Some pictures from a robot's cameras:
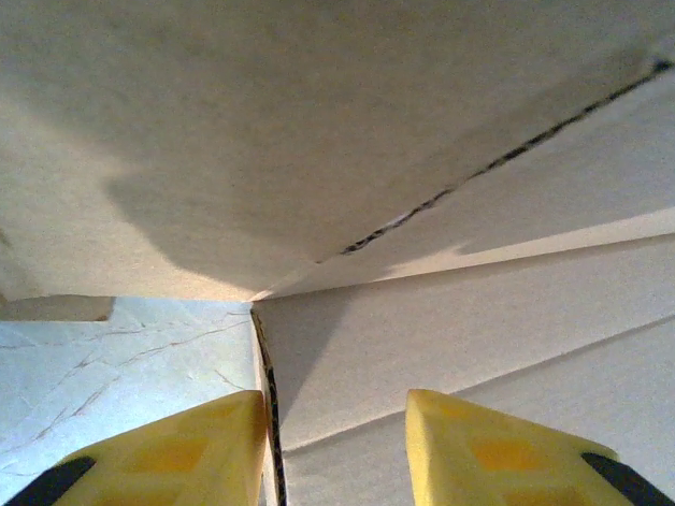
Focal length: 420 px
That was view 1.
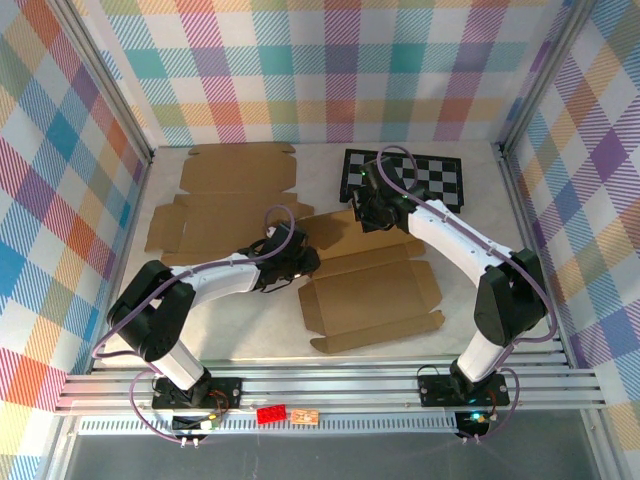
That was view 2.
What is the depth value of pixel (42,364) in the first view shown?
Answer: 4.0 in
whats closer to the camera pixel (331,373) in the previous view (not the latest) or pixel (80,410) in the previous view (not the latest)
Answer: pixel (80,410) in the previous view (not the latest)
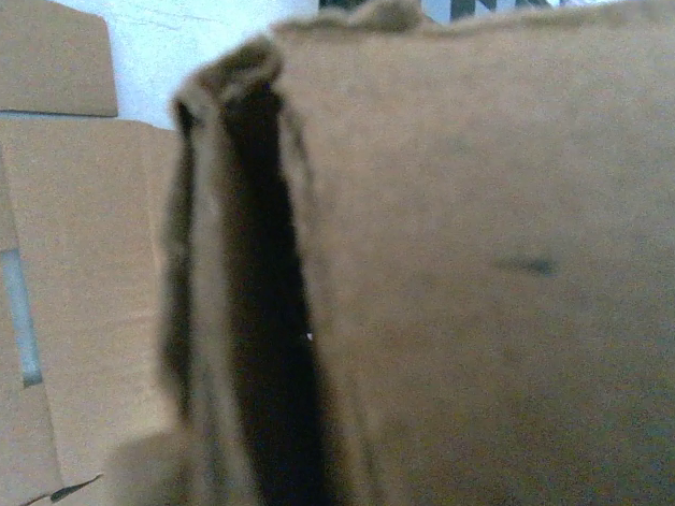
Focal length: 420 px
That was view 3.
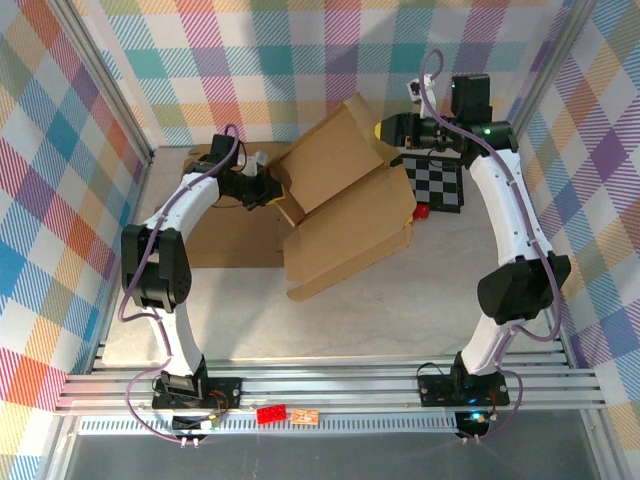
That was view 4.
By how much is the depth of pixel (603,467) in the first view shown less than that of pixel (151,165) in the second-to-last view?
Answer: 5.6 in
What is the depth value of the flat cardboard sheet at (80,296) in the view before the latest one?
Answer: 7.3 in
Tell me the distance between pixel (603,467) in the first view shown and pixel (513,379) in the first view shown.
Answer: 5.2 in
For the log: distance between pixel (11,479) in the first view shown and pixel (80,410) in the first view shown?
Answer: 0.8 in
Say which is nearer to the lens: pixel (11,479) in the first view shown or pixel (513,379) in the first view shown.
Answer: pixel (11,479) in the first view shown
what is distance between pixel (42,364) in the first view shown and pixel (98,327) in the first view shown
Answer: 0.6 in
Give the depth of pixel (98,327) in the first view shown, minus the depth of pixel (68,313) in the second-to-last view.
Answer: -3.0 in
